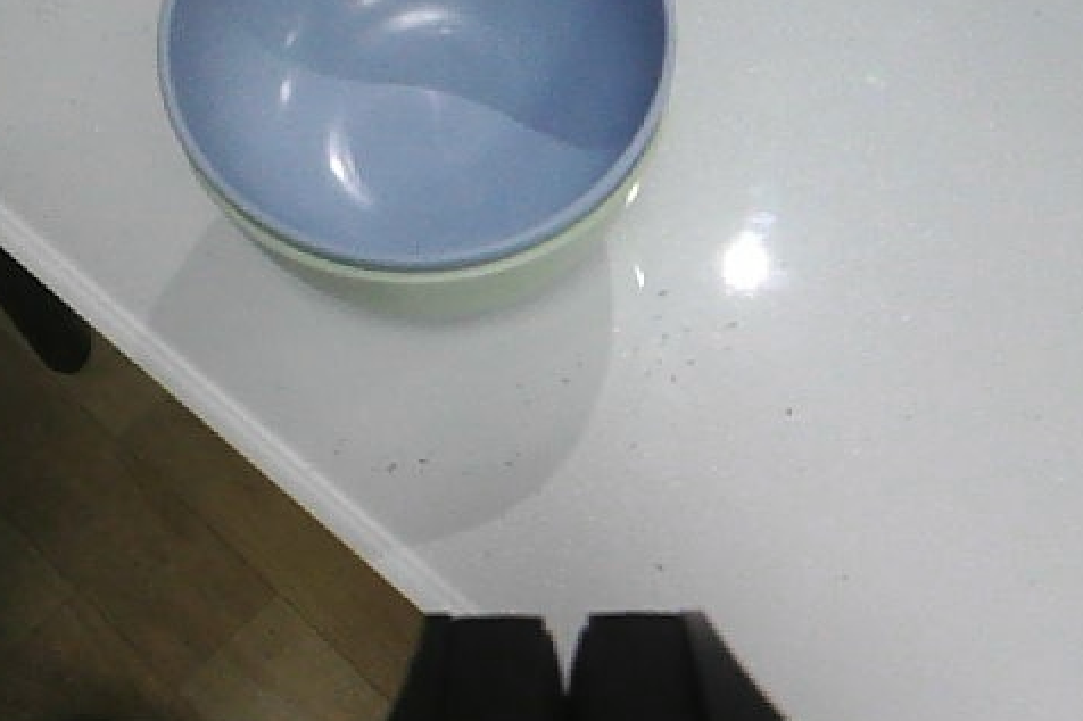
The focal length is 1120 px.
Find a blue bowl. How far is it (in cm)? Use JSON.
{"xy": [412, 69], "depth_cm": 36.3}
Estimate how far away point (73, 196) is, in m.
0.365
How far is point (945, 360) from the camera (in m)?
0.340
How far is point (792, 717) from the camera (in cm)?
29.5
